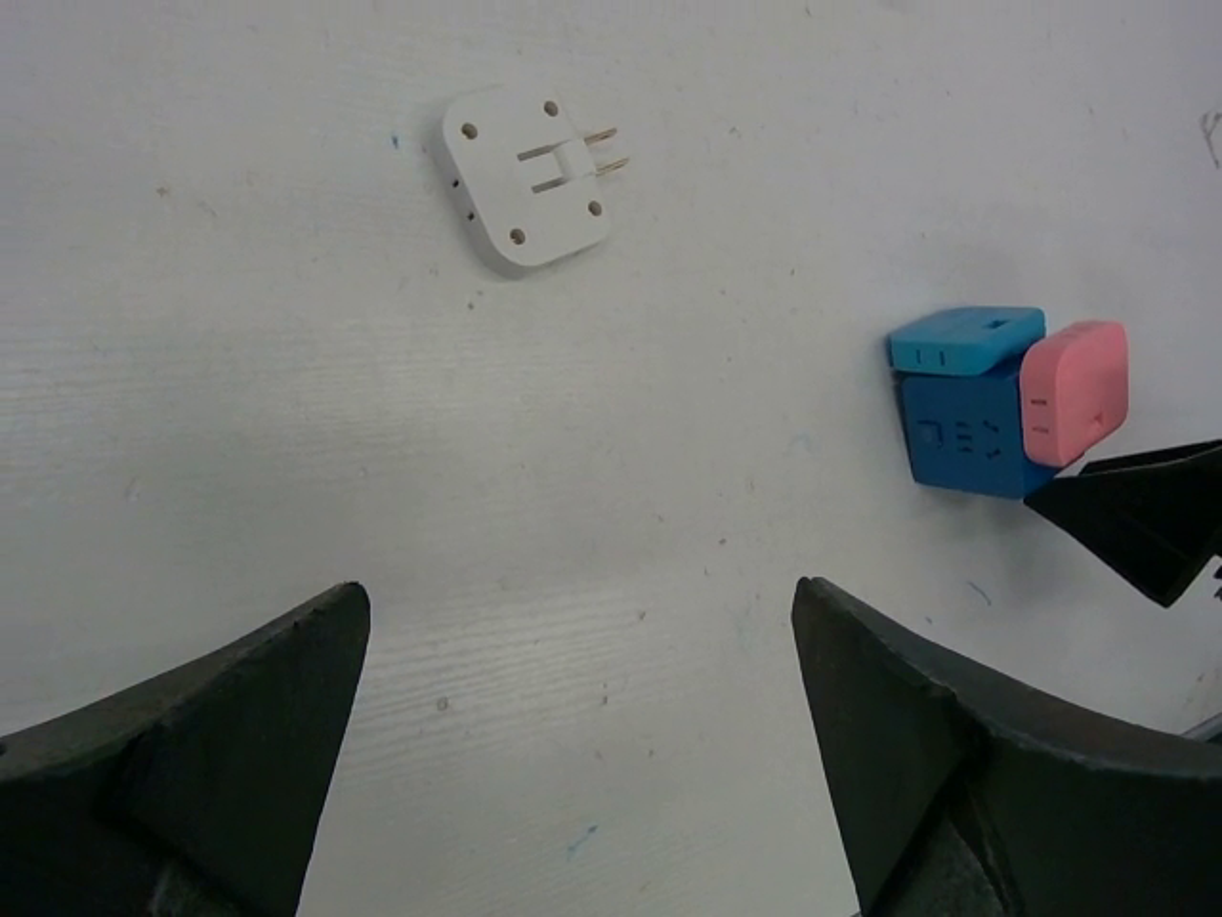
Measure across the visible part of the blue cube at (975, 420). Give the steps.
Physical size ≈ 5.7 cm
Edges: (969, 379), (987, 494)
Size in pixels = √((987 - 969)² + (494 - 379)²) = 116 px
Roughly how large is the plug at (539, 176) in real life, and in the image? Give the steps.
Physical size ≈ 6.5 cm
Edges: (504, 86), (570, 255)
Size in pixels = √((570 - 504)² + (255 - 86)²) = 181 px
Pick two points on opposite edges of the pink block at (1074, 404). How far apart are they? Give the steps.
Physical size ≈ 6.0 cm
Edges: (1074, 325), (1074, 461)
Size in pixels = 461 - 325 = 136 px
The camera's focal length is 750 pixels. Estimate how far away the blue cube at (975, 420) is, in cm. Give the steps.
Depth = focal length · physical size / size in pixels = 750 · 5.7 / 116 = 36.9 cm
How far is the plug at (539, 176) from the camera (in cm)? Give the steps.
Depth = focal length · physical size / size in pixels = 750 · 6.5 / 181 = 26.9 cm
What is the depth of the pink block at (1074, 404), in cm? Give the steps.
Depth = focal length · physical size / size in pixels = 750 · 6.0 / 136 = 33.1 cm
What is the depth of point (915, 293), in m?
0.399
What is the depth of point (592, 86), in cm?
30.6
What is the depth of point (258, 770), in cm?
10.0
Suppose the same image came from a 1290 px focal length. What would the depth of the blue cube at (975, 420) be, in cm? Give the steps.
Depth = focal length · physical size / size in pixels = 1290 · 5.7 / 116 = 63.4 cm
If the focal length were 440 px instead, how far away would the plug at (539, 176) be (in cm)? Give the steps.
Depth = focal length · physical size / size in pixels = 440 · 6.5 / 181 = 15.8 cm
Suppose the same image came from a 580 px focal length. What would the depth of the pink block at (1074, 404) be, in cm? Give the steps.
Depth = focal length · physical size / size in pixels = 580 · 6.0 / 136 = 25.6 cm
